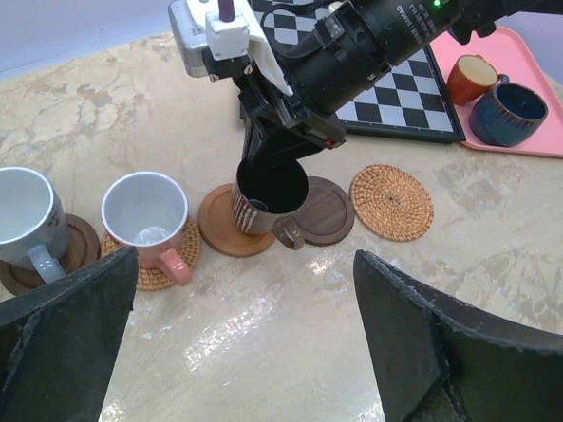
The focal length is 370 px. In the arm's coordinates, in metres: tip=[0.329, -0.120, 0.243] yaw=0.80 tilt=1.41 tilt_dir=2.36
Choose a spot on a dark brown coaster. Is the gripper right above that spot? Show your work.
Dark brown coaster: pixel (19, 280)
Spot straight below the gripper: (222, 357)
Gap right in the image ~ -0.191 m
Gap up in the image ~ 0.059 m
Image right, in the arm's axes = (cos(yaw), sin(yaw)) = (cos(0.80), sin(0.80)) = (0.697, 0.717)
Image up, in the arm's axes = (-sin(yaw), cos(yaw)) = (-0.717, 0.697)
Move = gap right * image right + gap up * image up = -0.191 * (0.697, 0.717) + 0.059 * (-0.717, 0.697) = (-0.175, -0.096) m
Goal = tip + move = (0.329, -0.120) + (-0.175, -0.096) = (0.154, -0.216) m
Length of the move = sqrt((-0.175)**2 + (-0.096)**2) = 0.200 m
Lined up (within 0.02 m)? 0.200 >= 0.02, so no
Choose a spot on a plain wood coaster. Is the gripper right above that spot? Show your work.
Plain wood coaster: pixel (219, 231)
Spot straight below the gripper: (222, 357)
Gap right in the image ~ -0.010 m
Gap up in the image ~ 0.122 m
Image right, in the arm's axes = (cos(yaw), sin(yaw)) = (cos(0.80), sin(0.80)) = (0.697, 0.717)
Image up, in the arm's axes = (-sin(yaw), cos(yaw)) = (-0.717, 0.697)
Move = gap right * image right + gap up * image up = -0.010 * (0.697, 0.717) + 0.122 * (-0.717, 0.697) = (-0.094, 0.078) m
Goal = tip + move = (0.329, -0.120) + (-0.094, 0.078) = (0.235, -0.042) m
Length of the move = sqrt((-0.094)**2 + 0.078**2) = 0.122 m
Lined up (within 0.02 m)? 0.122 >= 0.02, so no
